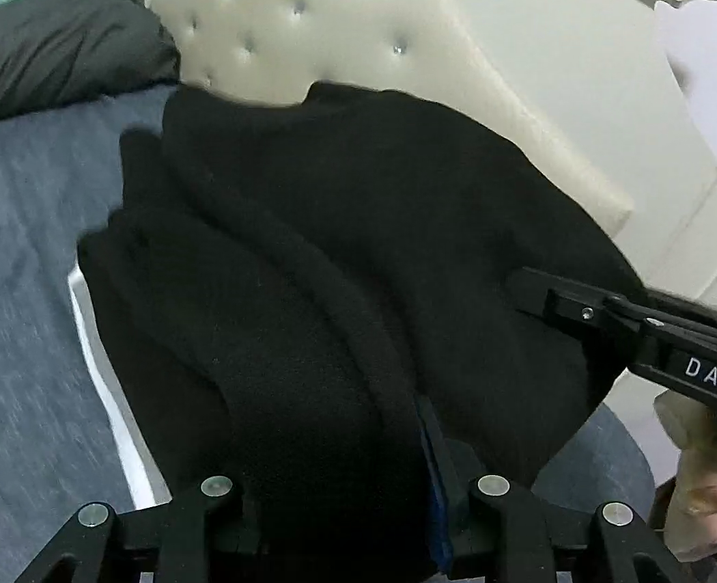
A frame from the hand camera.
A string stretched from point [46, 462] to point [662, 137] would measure 67.8 cm.
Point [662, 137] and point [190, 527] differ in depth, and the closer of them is point [190, 527].
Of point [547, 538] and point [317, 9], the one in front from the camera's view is point [547, 538].
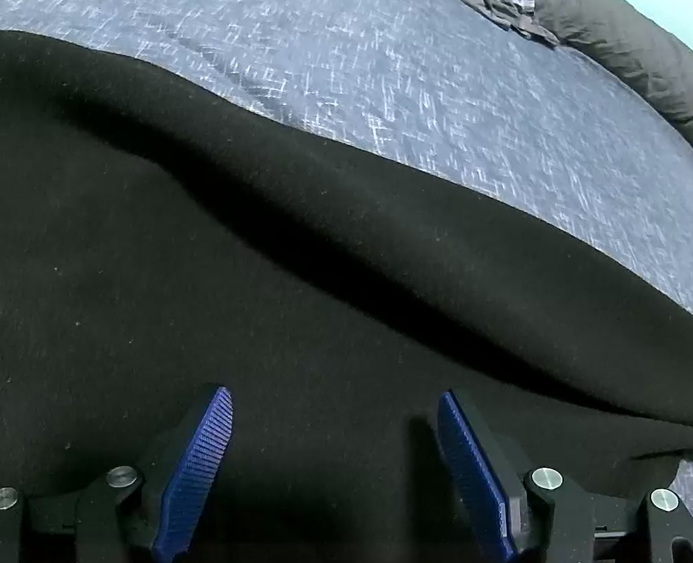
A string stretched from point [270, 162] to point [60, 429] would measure 10.3 cm.
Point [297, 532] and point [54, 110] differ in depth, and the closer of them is point [297, 532].
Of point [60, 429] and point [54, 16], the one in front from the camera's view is point [60, 429].
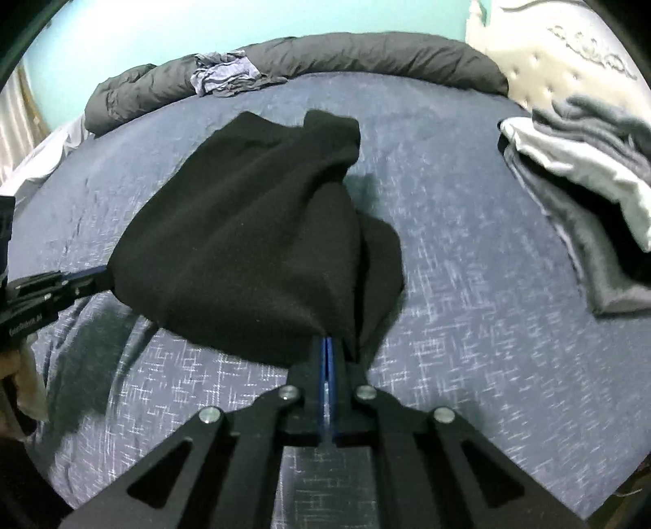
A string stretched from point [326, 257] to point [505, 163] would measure 42.0 cm.
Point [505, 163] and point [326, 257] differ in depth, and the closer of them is point [326, 257].
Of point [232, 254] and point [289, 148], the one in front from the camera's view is point [232, 254].
